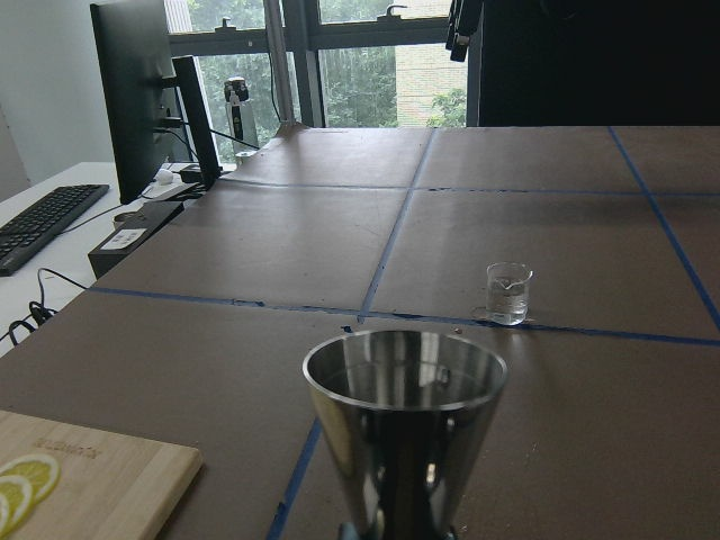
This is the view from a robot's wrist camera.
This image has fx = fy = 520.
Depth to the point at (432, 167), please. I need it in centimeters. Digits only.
103.8

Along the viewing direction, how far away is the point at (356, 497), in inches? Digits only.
9.1

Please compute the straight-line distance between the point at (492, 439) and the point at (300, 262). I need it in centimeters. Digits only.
37.8

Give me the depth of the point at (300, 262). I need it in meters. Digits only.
0.736

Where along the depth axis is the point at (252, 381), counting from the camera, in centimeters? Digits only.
53.4

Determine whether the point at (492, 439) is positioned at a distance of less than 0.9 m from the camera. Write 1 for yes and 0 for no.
1

